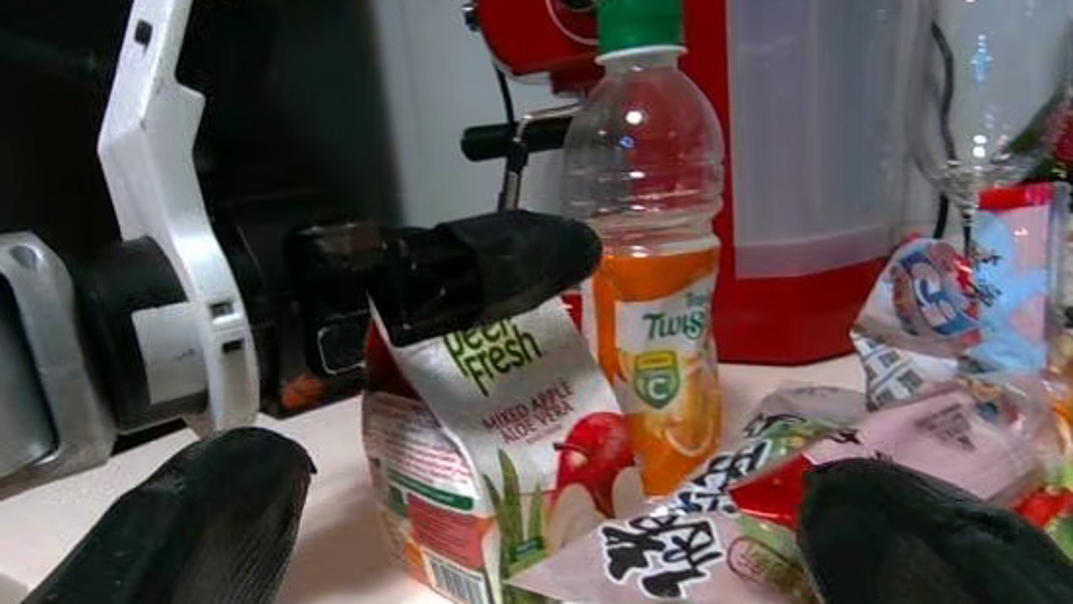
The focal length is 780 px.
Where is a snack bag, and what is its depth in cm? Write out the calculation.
Position in the image: (494, 424)
Endpoints: (376, 490), (627, 432)
Size in the image = sqrt((627 - 376)^2 + (490 - 432)^2) = 258 px
Actual size: about 8.4 cm
Distance = focal length * actual size / size in the image = 780 * 8.4 / 258 = 25.4 cm
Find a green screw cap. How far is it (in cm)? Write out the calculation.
Position in the image: (640, 14)
Endpoints: (598, 20), (683, 12)
Size in the image = sqrt((683 - 598)^2 + (20 - 12)^2) = 85 px
Actual size: about 2.8 cm
Distance = focal length * actual size / size in the image = 780 * 2.8 / 85 = 25.7 cm
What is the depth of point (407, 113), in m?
0.81
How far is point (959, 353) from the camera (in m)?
0.19
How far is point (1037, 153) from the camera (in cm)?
41.7
